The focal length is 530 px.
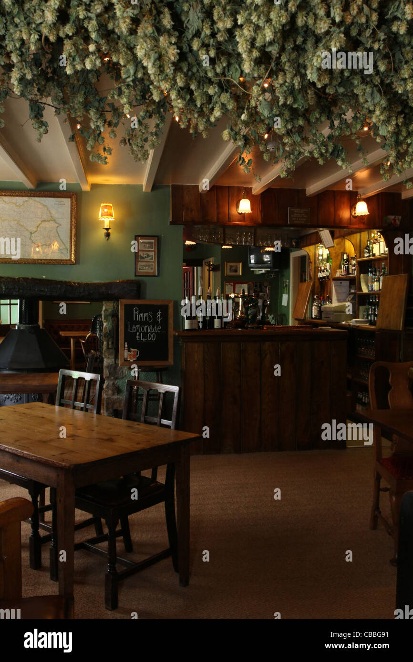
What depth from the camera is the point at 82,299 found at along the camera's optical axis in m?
5.43

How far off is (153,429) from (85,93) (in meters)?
1.72

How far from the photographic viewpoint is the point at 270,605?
2559 mm

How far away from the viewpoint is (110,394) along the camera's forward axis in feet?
18.0

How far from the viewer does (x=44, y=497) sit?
3537 mm

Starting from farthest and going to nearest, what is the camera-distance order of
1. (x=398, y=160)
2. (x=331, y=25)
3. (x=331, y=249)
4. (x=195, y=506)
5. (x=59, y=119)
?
(x=331, y=249) > (x=195, y=506) > (x=59, y=119) > (x=398, y=160) > (x=331, y=25)

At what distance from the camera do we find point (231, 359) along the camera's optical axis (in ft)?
17.5

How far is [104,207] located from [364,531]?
3791mm

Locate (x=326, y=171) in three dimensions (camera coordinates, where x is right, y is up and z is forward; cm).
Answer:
(113, 150, 495)

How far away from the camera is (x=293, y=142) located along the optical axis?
205 cm

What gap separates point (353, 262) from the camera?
23.4 ft

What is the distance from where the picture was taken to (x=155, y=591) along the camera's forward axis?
2.71 meters

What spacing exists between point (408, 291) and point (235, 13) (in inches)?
182

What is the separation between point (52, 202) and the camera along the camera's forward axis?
538cm

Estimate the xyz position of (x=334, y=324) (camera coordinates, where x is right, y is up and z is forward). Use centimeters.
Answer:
(169, 9, 698)

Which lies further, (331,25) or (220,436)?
(220,436)

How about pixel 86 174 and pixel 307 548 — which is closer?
pixel 307 548

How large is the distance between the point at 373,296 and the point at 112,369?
137 inches

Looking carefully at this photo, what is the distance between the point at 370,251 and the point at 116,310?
324 centimetres

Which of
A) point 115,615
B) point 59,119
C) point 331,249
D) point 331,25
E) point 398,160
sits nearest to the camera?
point 331,25

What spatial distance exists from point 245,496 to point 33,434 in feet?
6.44

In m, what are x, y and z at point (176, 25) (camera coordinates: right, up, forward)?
(-0.10, 1.00, 1.71)

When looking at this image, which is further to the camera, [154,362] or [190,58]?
[154,362]
